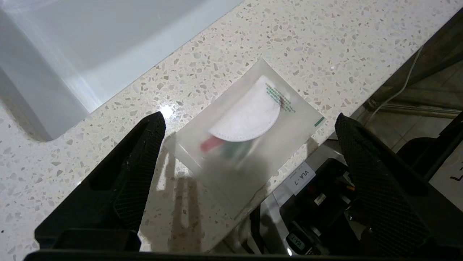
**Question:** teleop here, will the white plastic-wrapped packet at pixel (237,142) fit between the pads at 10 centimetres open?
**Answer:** yes

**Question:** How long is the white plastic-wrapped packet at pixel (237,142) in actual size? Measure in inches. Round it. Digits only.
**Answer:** 4

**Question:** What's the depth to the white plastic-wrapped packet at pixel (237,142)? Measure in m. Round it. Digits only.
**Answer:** 0.17

